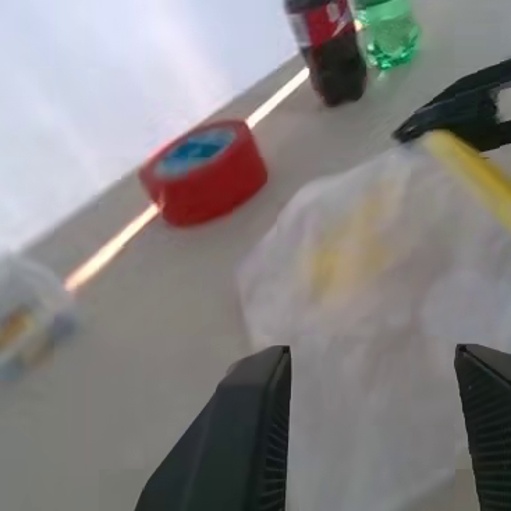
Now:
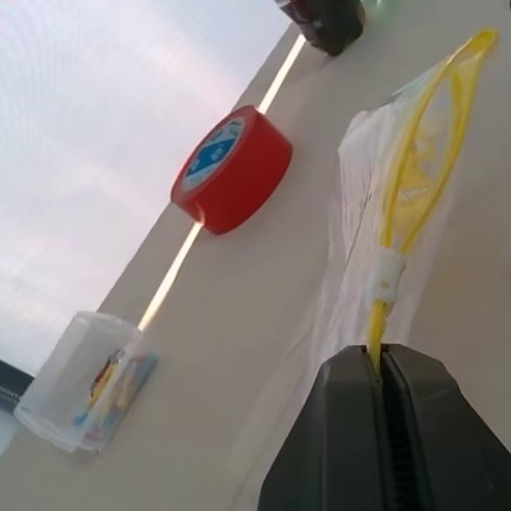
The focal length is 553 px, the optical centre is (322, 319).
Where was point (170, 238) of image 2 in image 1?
[122, 213]
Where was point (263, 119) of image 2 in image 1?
[252, 138]
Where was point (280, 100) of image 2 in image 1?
[266, 125]
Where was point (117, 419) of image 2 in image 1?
[18, 370]
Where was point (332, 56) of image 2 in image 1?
[327, 105]
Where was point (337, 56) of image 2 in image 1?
[333, 107]
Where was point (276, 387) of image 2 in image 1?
[204, 387]
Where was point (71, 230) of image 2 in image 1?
[10, 164]
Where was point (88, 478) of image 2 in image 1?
out of view
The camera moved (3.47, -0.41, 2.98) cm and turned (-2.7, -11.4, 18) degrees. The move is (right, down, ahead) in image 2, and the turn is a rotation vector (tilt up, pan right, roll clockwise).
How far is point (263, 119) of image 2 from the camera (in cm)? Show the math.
In image 1: (252, 138)
Lens distortion: small
With the camera's turn undone = (252, 138) rotated by (2.7, 11.4, -18) degrees = (304, 126)
Parallax in x = 304 - 263 = 41 px
Pixels from centre = 304 - 322 = -18 px
Depth = (focal length · move right - pixels from centre · move ahead) / parallax = (553 · 3.47 - (-18) · 2.98) / 41 = (1918.91 - (-53.64)) / 41 = 1972.55 / 41 = 48.1 cm
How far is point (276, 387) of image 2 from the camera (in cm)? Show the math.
In image 1: (204, 387)
Lens distortion: small
With the camera's turn undone = (204, 387) rotated by (2.7, 11.4, -18) degrees = (336, 375)
Parallax in x = 336 - 276 = 60 px
Pixels from centre = 336 - 322 = 14 px
Depth = (focal length · move right - pixels from centre · move ahead) / parallax = (553 · 3.47 - 14 · 2.98) / 60 = (1918.91 - 41.72) / 60 = 1877.19 / 60 = 31.3 cm
